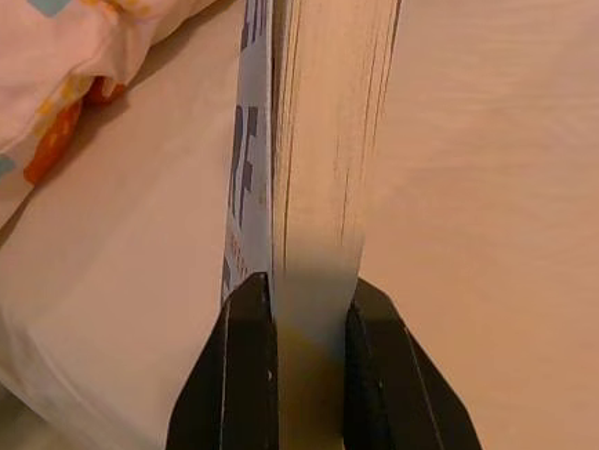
Let me know the depth of the book @ 327,101.
Estimated at 87 millimetres.
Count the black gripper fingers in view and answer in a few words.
Two fingers
Please give distance of the point at 329,162 from the book @ 327,101.
Roughly 9 millimetres in a straight line.
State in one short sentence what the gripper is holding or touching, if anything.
The gripper has a book between its fingers.
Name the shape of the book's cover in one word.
Rectangular
